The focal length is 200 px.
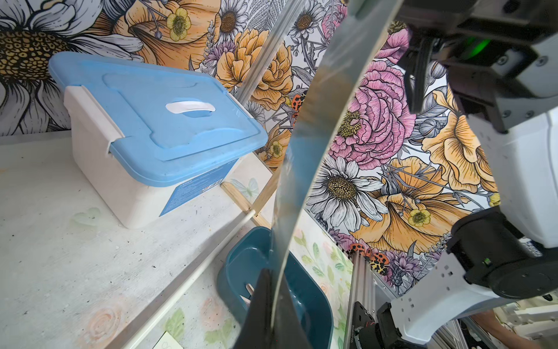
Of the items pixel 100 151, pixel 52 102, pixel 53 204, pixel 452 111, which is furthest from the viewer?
pixel 452 111

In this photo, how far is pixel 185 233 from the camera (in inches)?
16.07

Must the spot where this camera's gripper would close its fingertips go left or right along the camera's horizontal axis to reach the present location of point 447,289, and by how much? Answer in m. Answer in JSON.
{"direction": "right", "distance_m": 0.275}

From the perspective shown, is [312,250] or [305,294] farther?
[312,250]

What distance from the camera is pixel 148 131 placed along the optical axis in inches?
11.03

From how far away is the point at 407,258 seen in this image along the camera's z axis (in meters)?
0.694

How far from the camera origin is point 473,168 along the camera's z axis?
0.555 metres

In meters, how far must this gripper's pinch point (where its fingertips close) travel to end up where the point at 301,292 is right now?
0.423

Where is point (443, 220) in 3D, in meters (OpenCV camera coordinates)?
(0.538, 0.153, 0.618)

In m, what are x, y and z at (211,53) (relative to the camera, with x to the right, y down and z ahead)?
(-0.177, -0.308, 0.561)

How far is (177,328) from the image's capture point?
0.303 metres

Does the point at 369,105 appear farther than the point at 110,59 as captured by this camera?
Yes

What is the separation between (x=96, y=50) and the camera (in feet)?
1.188

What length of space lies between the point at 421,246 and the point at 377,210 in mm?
171

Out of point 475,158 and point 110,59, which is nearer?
point 110,59

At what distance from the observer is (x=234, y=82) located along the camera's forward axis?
73.7 cm

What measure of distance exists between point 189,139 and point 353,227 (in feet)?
2.214

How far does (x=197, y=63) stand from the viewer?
0.550 meters

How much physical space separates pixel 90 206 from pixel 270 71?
0.660 meters

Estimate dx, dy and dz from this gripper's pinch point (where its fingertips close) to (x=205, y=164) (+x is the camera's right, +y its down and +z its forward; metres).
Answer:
(-0.105, -0.057, 0.211)

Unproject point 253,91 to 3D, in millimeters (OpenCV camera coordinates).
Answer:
(-78, -296, 796)

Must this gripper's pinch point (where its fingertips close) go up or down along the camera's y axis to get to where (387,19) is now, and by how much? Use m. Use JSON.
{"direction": "up", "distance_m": 0.084}

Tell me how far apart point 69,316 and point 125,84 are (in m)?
0.310

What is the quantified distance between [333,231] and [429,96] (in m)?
0.531

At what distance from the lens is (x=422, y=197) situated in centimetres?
62.8

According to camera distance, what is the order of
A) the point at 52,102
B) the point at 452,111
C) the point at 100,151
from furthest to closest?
the point at 452,111 → the point at 52,102 → the point at 100,151

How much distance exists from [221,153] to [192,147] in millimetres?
48
